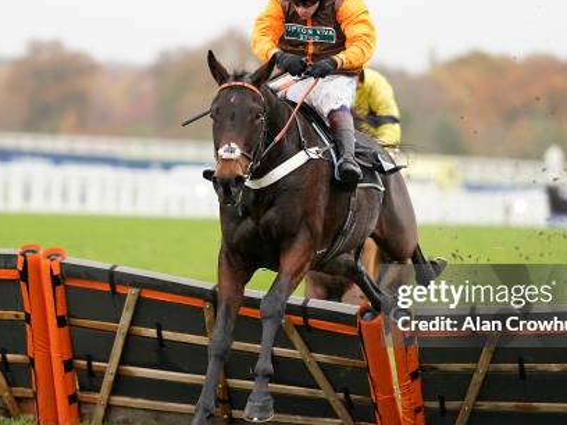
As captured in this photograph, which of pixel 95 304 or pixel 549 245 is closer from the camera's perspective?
pixel 95 304

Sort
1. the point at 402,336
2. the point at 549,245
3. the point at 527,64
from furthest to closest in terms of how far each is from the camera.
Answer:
the point at 527,64 > the point at 549,245 > the point at 402,336

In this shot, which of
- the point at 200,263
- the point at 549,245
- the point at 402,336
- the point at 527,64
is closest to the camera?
the point at 402,336

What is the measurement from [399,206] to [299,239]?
378cm

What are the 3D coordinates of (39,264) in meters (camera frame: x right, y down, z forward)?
(-1.54, 0.33, 15.45)

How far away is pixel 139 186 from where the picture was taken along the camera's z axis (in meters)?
62.5

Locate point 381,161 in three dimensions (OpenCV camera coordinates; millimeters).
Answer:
(697, -361, 17432)

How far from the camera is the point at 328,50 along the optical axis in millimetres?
16576

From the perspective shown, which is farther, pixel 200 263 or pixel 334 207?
pixel 200 263

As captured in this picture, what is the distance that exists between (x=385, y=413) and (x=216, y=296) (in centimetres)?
132

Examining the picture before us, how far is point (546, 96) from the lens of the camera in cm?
6956

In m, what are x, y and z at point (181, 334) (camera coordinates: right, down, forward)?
(-0.64, 0.77, 15.43)

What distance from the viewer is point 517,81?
257 ft

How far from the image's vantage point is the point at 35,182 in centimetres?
5927

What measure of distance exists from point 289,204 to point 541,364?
6.37 ft

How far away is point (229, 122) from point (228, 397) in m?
2.46

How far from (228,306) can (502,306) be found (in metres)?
1.67

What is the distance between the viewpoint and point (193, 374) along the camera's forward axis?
50.5 feet

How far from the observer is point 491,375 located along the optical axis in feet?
46.5

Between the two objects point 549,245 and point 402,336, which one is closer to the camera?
point 402,336

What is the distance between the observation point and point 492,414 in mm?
14397

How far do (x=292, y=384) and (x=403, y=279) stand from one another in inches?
170

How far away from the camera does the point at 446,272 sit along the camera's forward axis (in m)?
19.6
